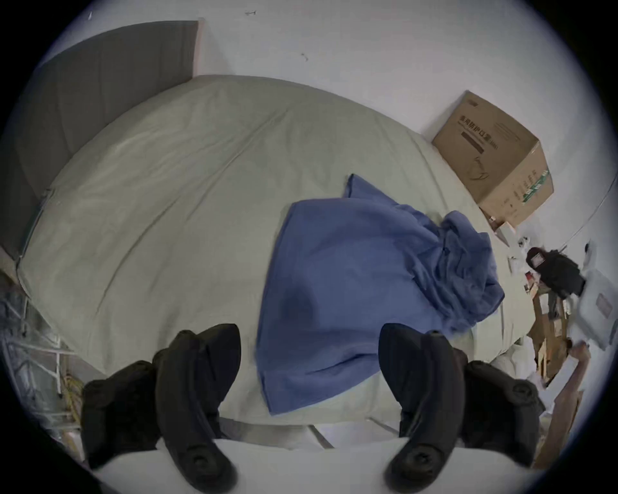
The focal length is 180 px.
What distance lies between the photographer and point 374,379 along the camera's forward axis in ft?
0.489

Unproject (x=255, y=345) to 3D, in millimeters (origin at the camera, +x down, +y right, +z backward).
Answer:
(83, -46, -137)

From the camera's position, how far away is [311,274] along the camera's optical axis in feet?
0.592

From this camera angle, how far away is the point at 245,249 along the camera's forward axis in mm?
179

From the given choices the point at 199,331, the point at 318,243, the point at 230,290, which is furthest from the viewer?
the point at 318,243

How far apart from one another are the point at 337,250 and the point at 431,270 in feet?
0.499

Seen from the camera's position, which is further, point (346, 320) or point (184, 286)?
point (346, 320)

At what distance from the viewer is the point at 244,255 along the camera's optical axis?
0.576 feet

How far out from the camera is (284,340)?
146mm

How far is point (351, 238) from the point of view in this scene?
21.3cm

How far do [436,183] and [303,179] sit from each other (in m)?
0.469

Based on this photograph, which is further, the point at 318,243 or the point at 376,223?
the point at 376,223

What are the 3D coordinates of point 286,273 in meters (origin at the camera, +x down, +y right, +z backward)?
(0.025, -0.022, -0.175)

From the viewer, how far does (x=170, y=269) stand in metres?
0.143

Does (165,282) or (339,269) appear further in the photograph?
(339,269)

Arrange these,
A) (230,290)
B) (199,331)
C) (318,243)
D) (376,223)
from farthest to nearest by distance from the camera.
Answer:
(376,223)
(318,243)
(230,290)
(199,331)

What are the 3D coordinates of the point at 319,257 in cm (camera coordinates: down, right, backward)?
(1.0, 1.1, -19.3)

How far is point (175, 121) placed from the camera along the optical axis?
26.9cm

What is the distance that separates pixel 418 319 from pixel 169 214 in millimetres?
328

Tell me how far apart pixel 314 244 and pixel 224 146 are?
0.229 metres

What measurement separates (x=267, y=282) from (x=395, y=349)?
125 mm

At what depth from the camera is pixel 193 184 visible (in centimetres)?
20.0

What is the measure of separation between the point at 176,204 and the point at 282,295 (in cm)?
16.5
